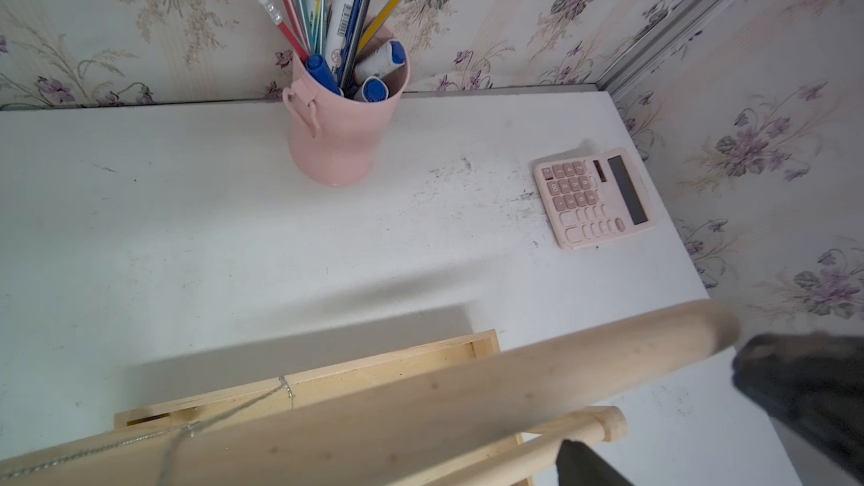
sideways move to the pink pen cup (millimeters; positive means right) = -53
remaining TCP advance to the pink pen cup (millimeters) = 229
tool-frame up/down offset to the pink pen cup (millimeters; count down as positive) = -65
